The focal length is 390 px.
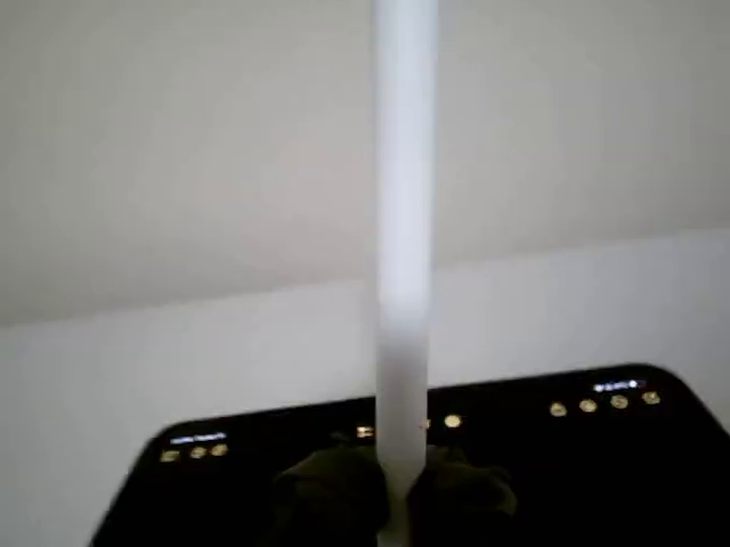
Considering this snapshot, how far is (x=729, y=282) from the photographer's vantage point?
20.1cm

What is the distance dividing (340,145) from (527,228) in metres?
0.137

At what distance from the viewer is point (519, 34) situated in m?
0.218

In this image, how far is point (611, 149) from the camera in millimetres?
240

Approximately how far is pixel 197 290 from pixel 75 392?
0.103 meters

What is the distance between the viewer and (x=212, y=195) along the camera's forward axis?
10.53 inches

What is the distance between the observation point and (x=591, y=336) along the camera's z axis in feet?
0.646

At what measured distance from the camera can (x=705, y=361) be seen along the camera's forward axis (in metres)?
0.163

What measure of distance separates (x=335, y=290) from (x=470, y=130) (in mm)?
133

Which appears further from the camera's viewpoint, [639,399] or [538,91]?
[538,91]

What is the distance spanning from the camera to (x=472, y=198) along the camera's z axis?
262 mm

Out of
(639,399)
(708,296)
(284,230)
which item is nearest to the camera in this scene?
(639,399)

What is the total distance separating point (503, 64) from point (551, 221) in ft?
0.336

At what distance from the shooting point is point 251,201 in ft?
0.875

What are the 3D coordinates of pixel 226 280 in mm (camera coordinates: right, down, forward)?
(-80, -14, 298)

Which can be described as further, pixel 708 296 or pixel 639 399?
pixel 708 296

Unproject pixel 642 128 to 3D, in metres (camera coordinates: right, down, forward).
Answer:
(0.183, -0.101, 0.233)
